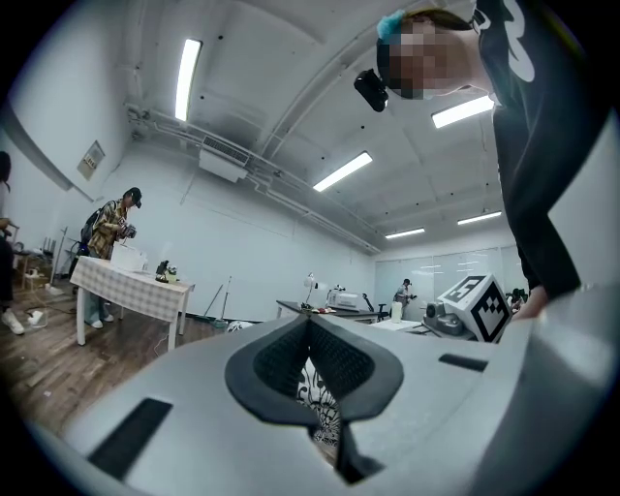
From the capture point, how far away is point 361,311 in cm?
189.7

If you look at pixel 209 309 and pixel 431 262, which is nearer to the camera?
pixel 209 309

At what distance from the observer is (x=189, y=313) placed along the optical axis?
2.172 meters

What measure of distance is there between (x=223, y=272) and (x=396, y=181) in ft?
15.218

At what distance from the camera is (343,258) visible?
193.08 inches

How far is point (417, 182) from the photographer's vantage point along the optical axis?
3137 millimetres

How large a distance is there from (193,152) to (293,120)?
2.278m

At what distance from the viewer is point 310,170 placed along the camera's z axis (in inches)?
135.03

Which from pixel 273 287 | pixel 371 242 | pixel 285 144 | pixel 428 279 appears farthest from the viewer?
pixel 371 242

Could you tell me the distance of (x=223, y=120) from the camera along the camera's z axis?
6.583 ft

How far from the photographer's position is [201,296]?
7.775ft

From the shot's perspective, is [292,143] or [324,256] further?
[324,256]

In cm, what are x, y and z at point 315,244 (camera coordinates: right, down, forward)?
(22.2, -0.9, 424.6)

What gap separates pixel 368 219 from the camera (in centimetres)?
537.2

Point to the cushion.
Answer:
[316,391]

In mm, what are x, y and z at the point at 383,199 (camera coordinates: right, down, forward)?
(2313, -1409, 4093)

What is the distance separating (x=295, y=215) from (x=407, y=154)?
3.098 metres

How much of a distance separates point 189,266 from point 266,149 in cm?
287.1
